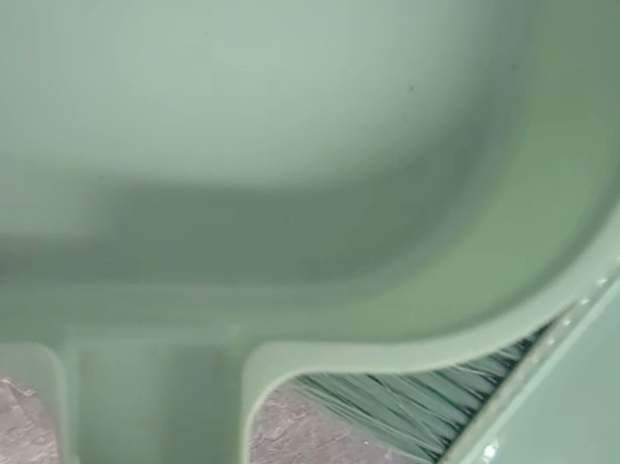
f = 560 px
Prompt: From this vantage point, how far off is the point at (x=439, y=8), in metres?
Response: That's 0.107 metres.

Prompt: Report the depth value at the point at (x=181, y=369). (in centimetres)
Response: The camera is 7.3 centimetres from the point at (x=181, y=369).

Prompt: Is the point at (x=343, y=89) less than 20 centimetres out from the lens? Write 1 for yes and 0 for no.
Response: 1

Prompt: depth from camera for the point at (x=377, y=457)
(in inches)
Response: That's 14.8 inches.

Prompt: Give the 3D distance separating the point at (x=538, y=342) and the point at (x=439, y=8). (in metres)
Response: I'd say 0.120 metres.

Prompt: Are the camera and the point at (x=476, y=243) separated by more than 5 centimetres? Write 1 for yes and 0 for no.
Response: 1

